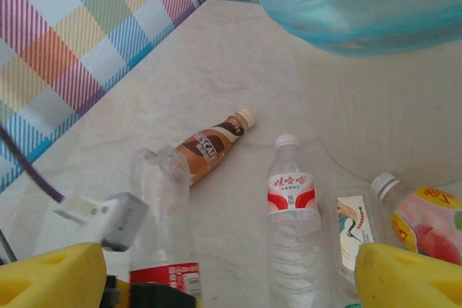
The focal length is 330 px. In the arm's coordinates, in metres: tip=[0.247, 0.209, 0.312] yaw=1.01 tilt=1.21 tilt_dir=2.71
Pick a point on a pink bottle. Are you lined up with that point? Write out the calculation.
Pink bottle: pixel (434, 228)
Where the gripper would land, going straight down: below the picture
Error right in the picture ≈ 0.118 m
Error up in the picture ≈ 0.099 m
Picture right, in the arm's axes = (cos(yaw), sin(yaw)) = (cos(1.01), sin(1.01)) = (0.532, 0.847)
Picture up, in the arm's axes = (-sin(yaw), cos(yaw)) = (-0.847, 0.532)
Move = error right × picture right + error up × picture up = 0.118 × (0.532, 0.847) + 0.099 × (-0.847, 0.532) = (-0.021, 0.153) m
New position = tip + move = (0.247, 0.209) + (-0.021, 0.153) = (0.226, 0.362) m
Length of the move = √((-0.021)² + 0.153²) = 0.154 m
Lined up (within 0.02 m)? 0.154 ≥ 0.02, so no
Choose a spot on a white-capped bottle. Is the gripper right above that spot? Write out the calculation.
White-capped bottle: pixel (289, 211)
Where the gripper would land, going straight down: below the picture
Error right in the picture ≈ -0.010 m
Error up in the picture ≈ 0.140 m
Picture right, in the arm's axes = (cos(yaw), sin(yaw)) = (cos(1.01), sin(1.01)) = (0.532, 0.847)
Picture up, in the arm's axes = (-sin(yaw), cos(yaw)) = (-0.847, 0.532)
Move = error right × picture right + error up × picture up = -0.010 × (0.532, 0.847) + 0.140 × (-0.847, 0.532) = (-0.124, 0.066) m
New position = tip + move = (0.247, 0.209) + (-0.124, 0.066) = (0.123, 0.275) m
Length of the move = √((-0.124)² + 0.066²) = 0.140 m
Lined up (within 0.02 m)? 0.140 ≥ 0.02, so no
